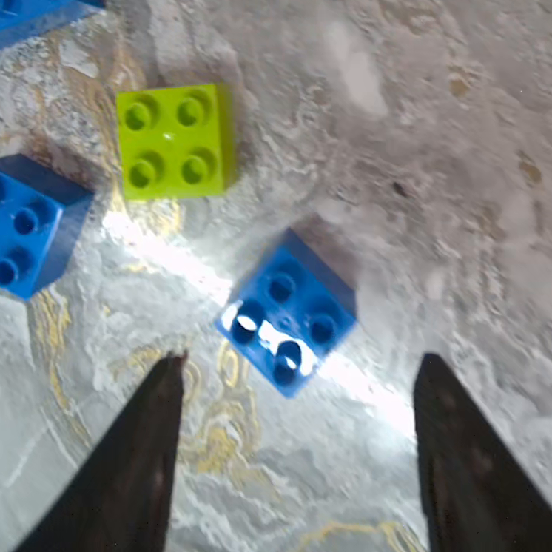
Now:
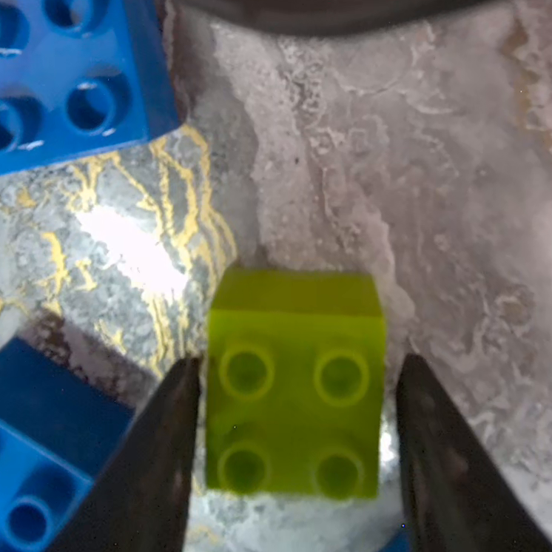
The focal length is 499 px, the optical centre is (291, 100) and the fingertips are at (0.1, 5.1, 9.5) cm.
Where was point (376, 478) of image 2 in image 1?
[216, 172]
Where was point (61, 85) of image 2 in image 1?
out of view
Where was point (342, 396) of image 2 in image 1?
[191, 123]
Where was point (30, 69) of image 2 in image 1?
out of view
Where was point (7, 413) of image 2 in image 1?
[11, 173]
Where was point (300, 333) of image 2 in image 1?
[167, 95]
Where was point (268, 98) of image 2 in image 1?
out of view
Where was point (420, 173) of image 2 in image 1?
[251, 15]
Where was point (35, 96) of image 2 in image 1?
out of view
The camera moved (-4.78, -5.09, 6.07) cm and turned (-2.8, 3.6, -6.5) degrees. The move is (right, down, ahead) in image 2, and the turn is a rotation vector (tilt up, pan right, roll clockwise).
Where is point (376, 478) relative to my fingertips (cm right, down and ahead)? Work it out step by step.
Same point in image 1: (216, 172)
Lens distortion: small
With the camera's turn undone = (216, 172) rotated by (2.8, -3.6, 6.5) degrees = (178, 137)
Parallax in y = 137 - 478 = -341 px
Pixels from centre = 137 - 100 = 37 px
Depth = (focal length · move down - pixels from centre · move ahead) / parallax = (499 · (-5.09) - 37 · 6.07) / (-341) = (-2539.91 - 224.59) / (-341) = -2764.5 / (-341) = 8.1 cm
Right of the camera ≈ 1.4 cm
Down from the camera ≈ 5.7 cm
From the fingertips = (right, down, depth) - fingertips = (1.4, 5.7, 8.1) - (0.1, 5.1, 9.5) = (1.3, 0.6, -1.4) cm
If I closed now, would that point be between the fingertips? yes
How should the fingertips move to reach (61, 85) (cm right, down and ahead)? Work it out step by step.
Same point in image 1: out of view, so can't triangulate
Estimated depth ≈ 8.7 cm
Right of the camera = (x - centre x) · depth / focal length = (61 - 291) · 8.7 / 499 = -4.0 cm
Down from the camera = (y - centre y) · depth / focal length = (85 - 100) · 8.7 / 499 = -0.3 cm
From the fingertips = (right, down, depth) - fingertips = (-4.0, -0.3, 8.7) - (0.1, 5.1, 9.5) = (-4.1, -5.4, -0.8) cm
If I closed now, would that point be between the fingertips? no
